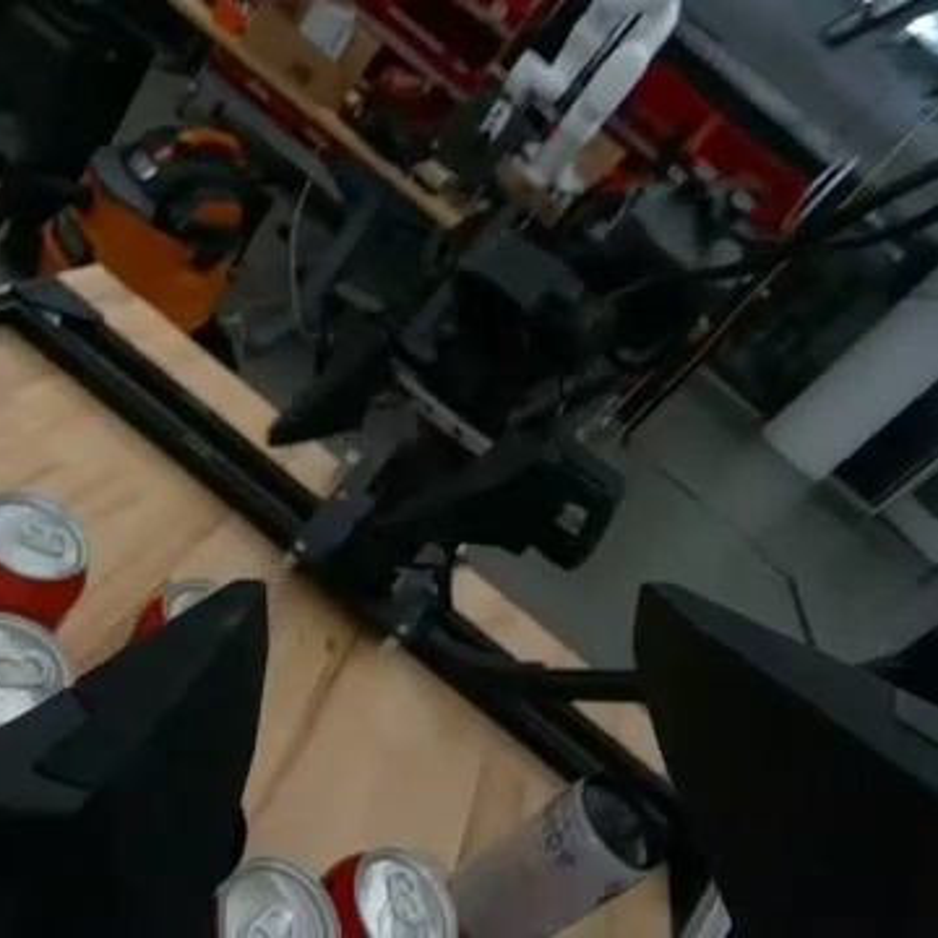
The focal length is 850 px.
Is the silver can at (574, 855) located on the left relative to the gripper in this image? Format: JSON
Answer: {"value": false}
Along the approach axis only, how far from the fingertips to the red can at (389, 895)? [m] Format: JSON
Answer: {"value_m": 0.182}
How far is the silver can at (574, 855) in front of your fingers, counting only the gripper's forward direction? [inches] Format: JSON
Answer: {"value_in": 9.5}
